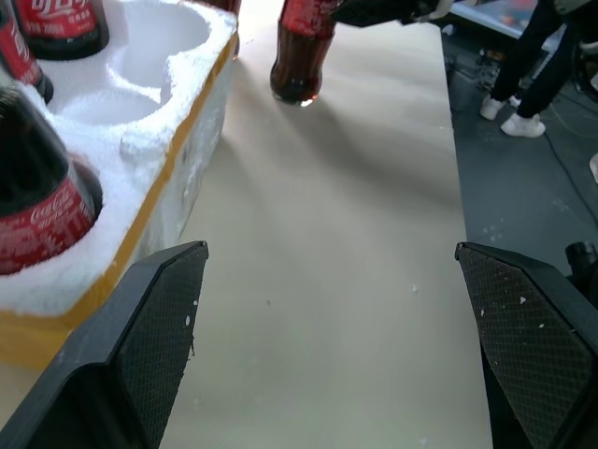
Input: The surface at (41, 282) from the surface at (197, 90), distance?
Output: 5.0 inches
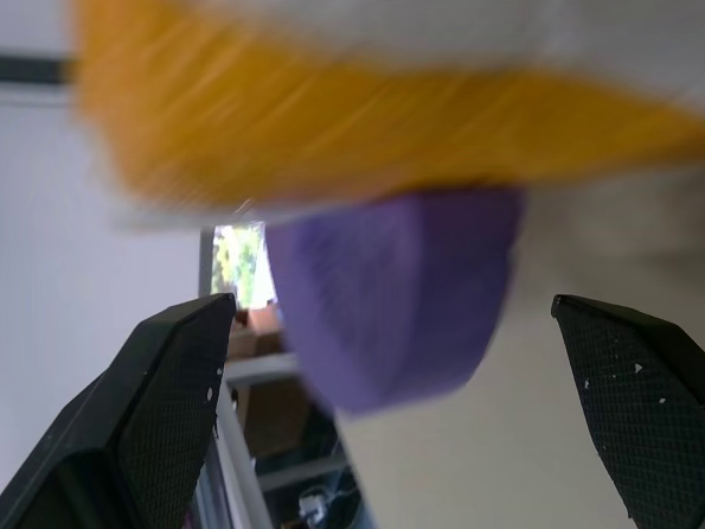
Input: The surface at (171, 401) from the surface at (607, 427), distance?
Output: 2.9 inches
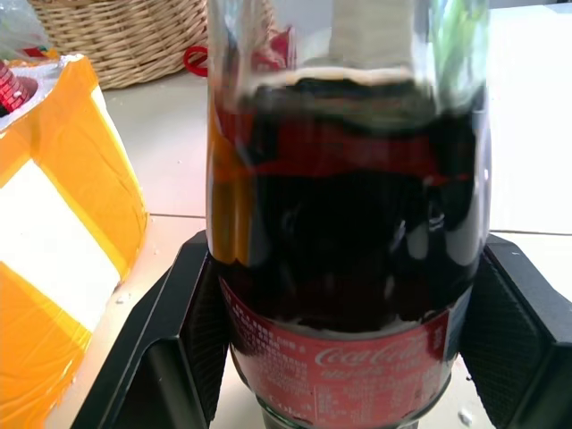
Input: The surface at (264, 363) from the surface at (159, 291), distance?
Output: 0.9 inches
